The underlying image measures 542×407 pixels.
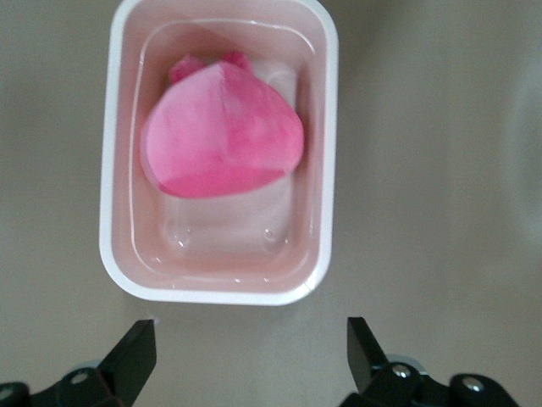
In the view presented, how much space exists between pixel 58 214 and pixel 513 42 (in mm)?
725

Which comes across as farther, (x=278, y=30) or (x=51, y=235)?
(x=51, y=235)

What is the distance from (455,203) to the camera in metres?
0.49

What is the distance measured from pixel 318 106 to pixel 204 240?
0.780 feet

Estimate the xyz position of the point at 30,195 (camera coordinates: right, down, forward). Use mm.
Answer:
(-350, -14, 468)

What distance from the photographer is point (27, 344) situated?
0.46 meters

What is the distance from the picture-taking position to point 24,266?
0.47 metres

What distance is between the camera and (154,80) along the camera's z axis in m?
0.42

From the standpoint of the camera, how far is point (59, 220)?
46.8 centimetres

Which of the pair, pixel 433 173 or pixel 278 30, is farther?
pixel 433 173

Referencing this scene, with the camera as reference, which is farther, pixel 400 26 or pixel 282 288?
pixel 400 26

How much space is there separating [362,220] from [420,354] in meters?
0.22

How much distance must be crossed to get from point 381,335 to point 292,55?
41.7 cm

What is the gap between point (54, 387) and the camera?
0.329ft

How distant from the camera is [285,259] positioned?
44.5cm

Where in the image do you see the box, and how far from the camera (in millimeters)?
(113, 170), 340 millimeters

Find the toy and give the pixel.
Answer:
[219, 140]

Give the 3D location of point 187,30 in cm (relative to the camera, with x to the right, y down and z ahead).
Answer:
(-10.5, -21.4, 39.9)

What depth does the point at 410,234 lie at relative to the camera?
485 mm
